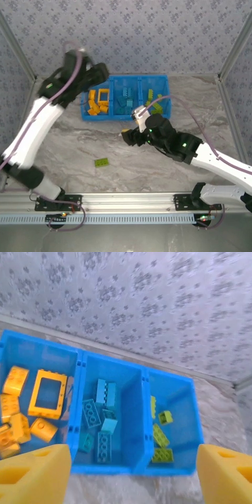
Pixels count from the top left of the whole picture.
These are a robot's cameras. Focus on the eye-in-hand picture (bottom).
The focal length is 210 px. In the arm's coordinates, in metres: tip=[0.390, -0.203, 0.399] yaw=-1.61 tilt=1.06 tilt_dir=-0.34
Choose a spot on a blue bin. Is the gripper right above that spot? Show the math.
Blue bin: at (39, 349)
Where the gripper would land: (40, 489)
Offset right in the image ≈ -0.064 m
Offset up in the image ≈ 0.246 m
Image right, in the arm's axes = (cos(yaw), sin(yaw)) = (cos(-1.61), sin(-1.61)) = (-0.039, -0.999)
Image up, in the arm's axes = (-sin(yaw), cos(yaw)) = (0.999, -0.039)
Move = offset right · image right + offset up · image up = -0.064 · (-0.039, -0.999) + 0.246 · (0.999, -0.039) = (0.248, 0.054) m
Goal = tip + move = (0.390, -0.203) + (0.248, 0.054) = (0.638, -0.149) m
Distance to move = √(0.248² + 0.054²) = 0.254 m
Lined up (within 0.02 m)? 0.254 ≥ 0.02, so no
